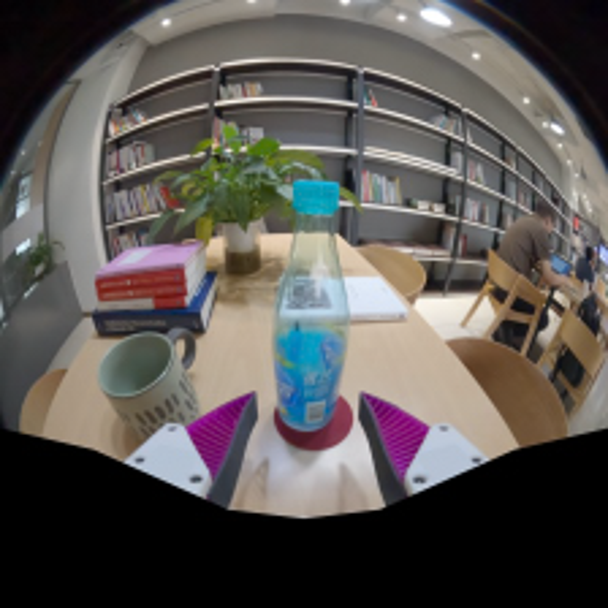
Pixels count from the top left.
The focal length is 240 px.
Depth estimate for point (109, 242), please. 156.1 centimeters
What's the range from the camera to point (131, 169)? 128.7 centimeters
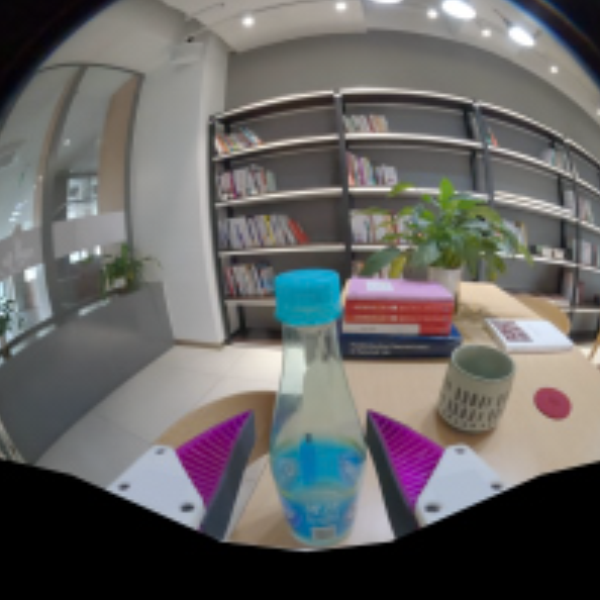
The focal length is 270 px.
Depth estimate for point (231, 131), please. 203.7 centimeters
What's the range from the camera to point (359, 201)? 196.0 centimeters
